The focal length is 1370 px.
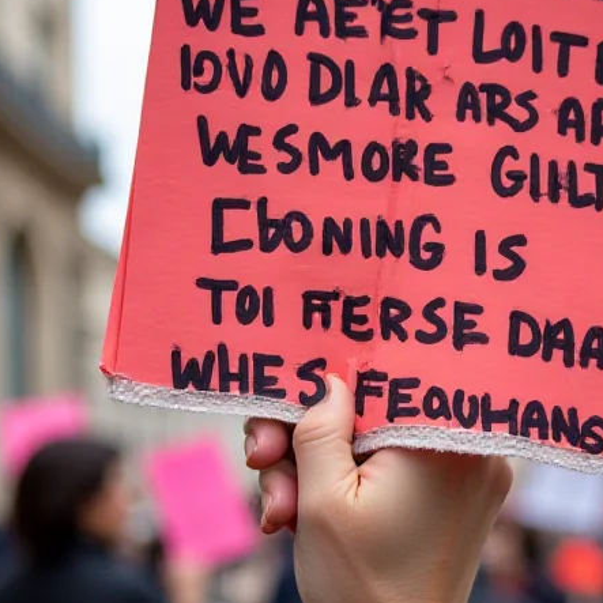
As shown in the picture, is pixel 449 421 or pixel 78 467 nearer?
pixel 449 421

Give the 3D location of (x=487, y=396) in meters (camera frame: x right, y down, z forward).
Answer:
(0.19, 0.10, 1.37)

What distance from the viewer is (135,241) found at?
1.39 metres

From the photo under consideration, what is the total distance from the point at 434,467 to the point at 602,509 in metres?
6.76

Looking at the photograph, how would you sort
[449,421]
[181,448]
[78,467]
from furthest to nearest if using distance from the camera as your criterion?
[181,448], [78,467], [449,421]

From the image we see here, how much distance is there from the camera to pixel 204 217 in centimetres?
142

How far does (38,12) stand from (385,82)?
77.9 ft

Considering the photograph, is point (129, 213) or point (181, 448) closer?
point (129, 213)

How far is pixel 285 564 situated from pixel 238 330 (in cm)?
660

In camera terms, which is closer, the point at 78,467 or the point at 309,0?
the point at 309,0

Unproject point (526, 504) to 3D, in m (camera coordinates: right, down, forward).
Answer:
(1.28, 1.16, 7.80)

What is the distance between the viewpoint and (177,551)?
6.73 m

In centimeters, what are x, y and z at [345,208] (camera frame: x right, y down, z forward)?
(5, -10, 142)

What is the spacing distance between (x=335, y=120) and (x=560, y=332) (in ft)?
1.05

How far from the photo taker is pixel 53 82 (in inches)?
998

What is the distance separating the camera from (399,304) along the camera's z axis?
140 centimetres

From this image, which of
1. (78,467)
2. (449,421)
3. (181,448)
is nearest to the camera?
(449,421)

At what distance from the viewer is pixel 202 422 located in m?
53.7

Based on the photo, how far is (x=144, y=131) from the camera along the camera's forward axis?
1.41 m

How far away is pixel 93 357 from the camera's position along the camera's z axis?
1346 inches

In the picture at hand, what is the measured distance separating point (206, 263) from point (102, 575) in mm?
2345

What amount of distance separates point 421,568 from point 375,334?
27cm

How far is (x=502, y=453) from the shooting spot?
131cm
